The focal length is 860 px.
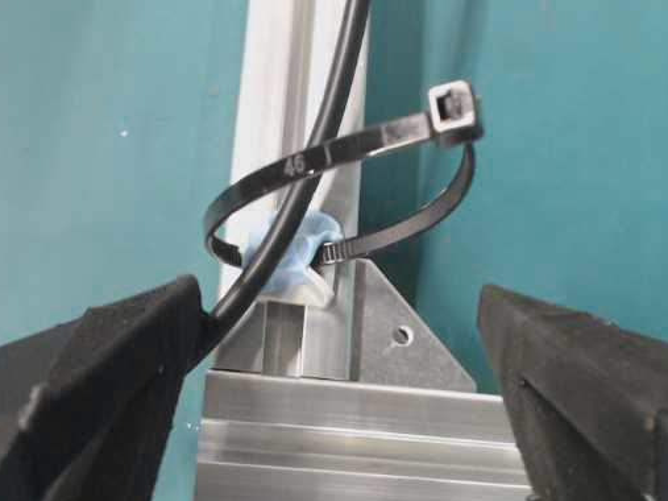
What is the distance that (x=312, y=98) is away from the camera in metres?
0.194

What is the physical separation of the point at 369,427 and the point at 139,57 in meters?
0.114

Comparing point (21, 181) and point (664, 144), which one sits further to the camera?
point (664, 144)

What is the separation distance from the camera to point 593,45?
244 millimetres

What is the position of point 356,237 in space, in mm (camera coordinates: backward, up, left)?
(-174, 3, -5)

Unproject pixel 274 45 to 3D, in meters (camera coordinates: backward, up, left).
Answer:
(-0.197, 0.047, 0.014)

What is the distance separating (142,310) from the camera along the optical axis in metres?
0.120

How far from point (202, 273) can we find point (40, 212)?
0.041m

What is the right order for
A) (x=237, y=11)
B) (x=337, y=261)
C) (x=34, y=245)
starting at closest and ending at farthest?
(x=337, y=261)
(x=34, y=245)
(x=237, y=11)

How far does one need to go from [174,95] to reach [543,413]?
0.440 feet

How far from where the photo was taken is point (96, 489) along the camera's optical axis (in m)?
0.110

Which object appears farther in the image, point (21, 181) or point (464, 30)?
point (464, 30)

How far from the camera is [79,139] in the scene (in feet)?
0.696

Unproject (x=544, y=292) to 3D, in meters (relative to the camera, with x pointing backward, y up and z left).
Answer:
(-0.219, -0.011, -0.054)

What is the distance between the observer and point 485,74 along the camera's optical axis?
0.773 ft

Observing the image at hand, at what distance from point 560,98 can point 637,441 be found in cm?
16.5

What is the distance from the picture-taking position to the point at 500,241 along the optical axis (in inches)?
8.70

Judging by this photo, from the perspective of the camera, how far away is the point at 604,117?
0.237 m

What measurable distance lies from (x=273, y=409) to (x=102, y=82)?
9.9cm

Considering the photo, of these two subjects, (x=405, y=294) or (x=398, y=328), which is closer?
(x=398, y=328)

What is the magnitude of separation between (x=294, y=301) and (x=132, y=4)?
0.102 meters

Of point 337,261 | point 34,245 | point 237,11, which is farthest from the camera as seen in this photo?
point 237,11

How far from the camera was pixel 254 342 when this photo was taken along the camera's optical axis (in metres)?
0.174
